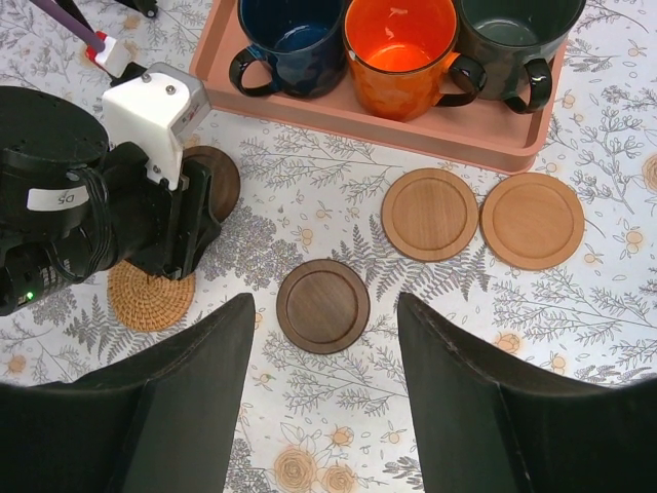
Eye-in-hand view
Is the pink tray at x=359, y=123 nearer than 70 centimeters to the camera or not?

yes

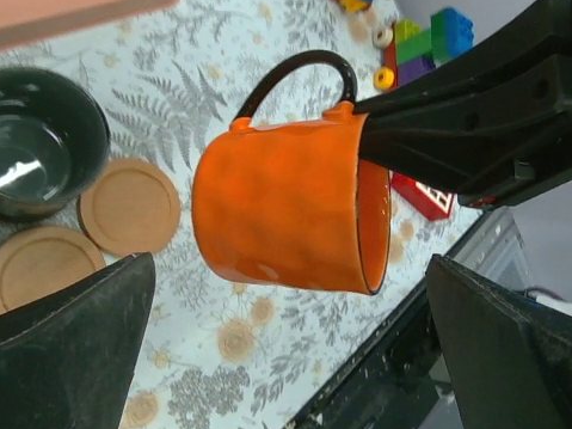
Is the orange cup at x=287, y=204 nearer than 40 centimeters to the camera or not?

yes

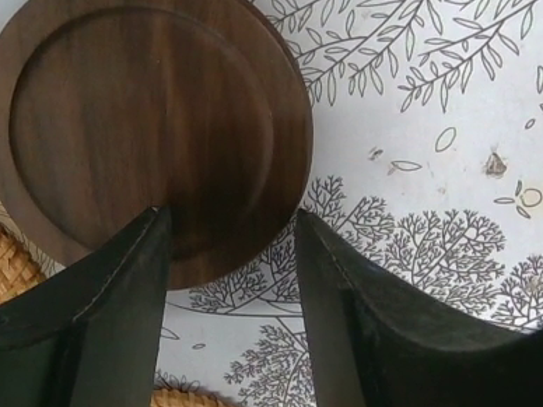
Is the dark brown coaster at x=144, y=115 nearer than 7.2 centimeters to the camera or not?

no

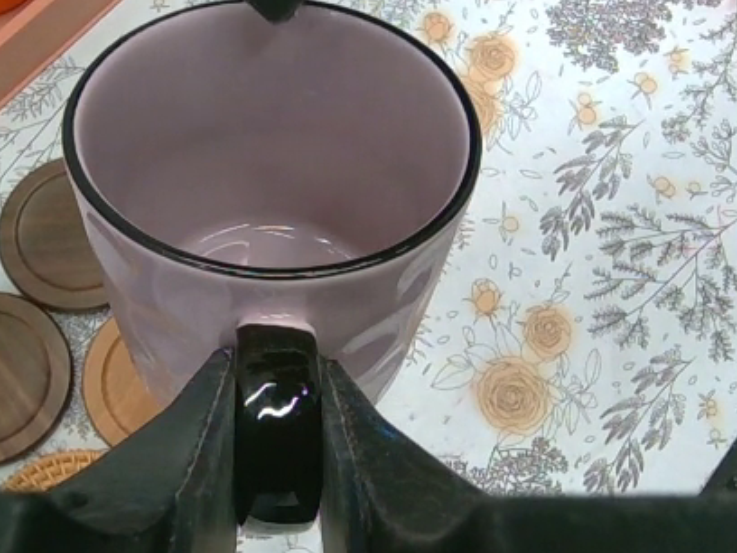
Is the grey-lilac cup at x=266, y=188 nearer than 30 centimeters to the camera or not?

yes

